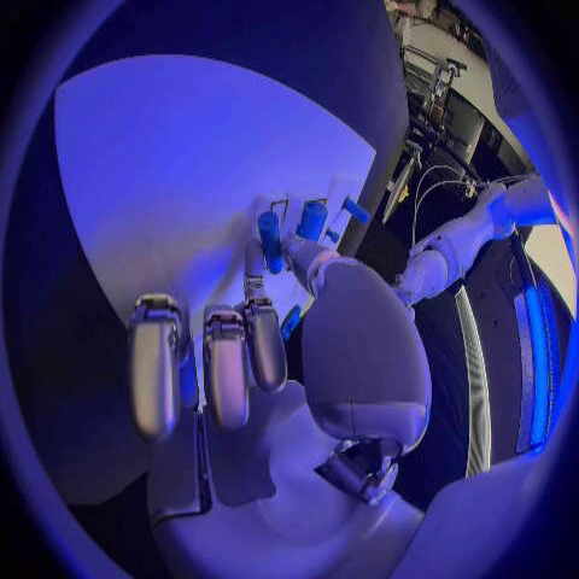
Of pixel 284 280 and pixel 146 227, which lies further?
pixel 284 280

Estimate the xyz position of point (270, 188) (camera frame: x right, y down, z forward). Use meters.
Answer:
(-0.012, -0.063, 0.120)

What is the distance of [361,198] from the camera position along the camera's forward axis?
32.1cm

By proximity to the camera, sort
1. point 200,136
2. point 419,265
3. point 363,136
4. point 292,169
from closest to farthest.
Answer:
point 200,136 < point 292,169 < point 363,136 < point 419,265

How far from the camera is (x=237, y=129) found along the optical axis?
7.4cm

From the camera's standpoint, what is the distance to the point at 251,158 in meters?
0.092

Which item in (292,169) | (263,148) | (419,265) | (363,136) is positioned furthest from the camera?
(419,265)

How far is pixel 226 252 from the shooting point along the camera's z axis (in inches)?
4.75

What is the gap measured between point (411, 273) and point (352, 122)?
0.286 m

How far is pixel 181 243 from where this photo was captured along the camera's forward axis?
0.086 metres

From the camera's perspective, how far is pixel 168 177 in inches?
2.40

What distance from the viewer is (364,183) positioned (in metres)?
0.290

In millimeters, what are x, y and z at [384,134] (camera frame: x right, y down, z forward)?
(199, -250, 239)

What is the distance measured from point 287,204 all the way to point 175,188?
0.083 metres

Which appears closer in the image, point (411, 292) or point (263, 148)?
point (263, 148)

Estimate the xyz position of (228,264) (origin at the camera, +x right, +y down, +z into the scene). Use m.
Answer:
(-0.047, -0.015, 0.129)

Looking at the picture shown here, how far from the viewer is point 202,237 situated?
0.096 m

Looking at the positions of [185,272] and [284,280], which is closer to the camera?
[185,272]

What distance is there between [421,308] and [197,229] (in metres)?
1.997

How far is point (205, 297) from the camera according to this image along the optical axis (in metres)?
0.127

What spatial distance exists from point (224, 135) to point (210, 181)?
23 mm

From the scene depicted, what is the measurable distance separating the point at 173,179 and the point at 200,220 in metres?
0.028

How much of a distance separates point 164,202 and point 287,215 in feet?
0.304
